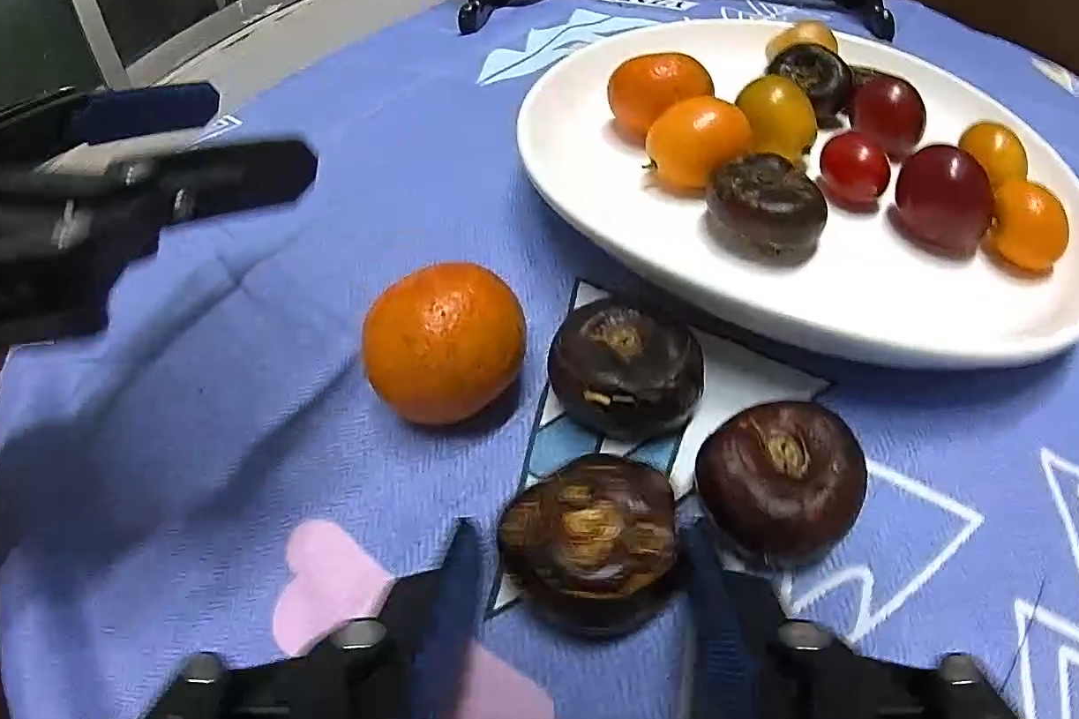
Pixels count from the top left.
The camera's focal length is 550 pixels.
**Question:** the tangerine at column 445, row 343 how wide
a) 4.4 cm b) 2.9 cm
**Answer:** a

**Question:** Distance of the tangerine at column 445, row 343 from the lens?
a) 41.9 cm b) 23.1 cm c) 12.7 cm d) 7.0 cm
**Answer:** c

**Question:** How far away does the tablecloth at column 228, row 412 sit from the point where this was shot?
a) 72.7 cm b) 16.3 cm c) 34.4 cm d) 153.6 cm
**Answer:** b

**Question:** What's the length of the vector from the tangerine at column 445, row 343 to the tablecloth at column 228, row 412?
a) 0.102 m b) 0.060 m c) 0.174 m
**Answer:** a

